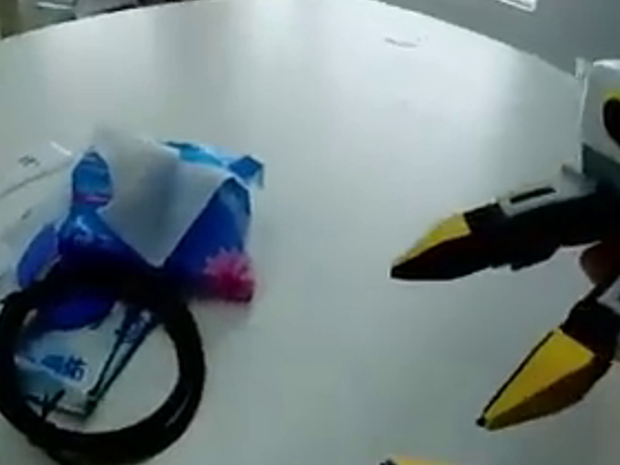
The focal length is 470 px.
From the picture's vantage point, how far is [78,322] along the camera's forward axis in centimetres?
25.6

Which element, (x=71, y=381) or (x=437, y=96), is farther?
(x=437, y=96)

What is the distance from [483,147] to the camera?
629 millimetres

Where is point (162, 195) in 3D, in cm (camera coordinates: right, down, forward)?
(-9.1, -2.3, 28.0)

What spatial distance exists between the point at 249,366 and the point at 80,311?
0.110m

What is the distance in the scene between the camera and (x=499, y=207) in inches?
9.83

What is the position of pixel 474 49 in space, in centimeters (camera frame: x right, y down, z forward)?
(50.8, -52.7, 125.2)

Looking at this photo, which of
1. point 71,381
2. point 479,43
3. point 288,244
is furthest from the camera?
point 479,43

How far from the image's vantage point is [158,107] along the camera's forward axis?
0.554 metres

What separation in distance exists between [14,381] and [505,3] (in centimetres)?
237.8

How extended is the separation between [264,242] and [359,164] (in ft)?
0.600

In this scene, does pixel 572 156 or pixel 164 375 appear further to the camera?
pixel 572 156

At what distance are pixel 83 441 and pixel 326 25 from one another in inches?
44.55

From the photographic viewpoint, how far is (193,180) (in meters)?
0.287

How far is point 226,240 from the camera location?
29.3cm

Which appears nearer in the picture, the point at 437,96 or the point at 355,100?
the point at 355,100

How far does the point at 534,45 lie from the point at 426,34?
1.033 m

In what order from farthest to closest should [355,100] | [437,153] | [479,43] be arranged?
[479,43], [355,100], [437,153]

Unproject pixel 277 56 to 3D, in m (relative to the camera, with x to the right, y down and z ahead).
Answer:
(-0.048, -0.321, 0.816)

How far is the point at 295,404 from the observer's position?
25.9 centimetres

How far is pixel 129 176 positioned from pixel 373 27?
3.638ft

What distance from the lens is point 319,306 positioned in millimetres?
326

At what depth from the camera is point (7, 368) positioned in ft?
0.677
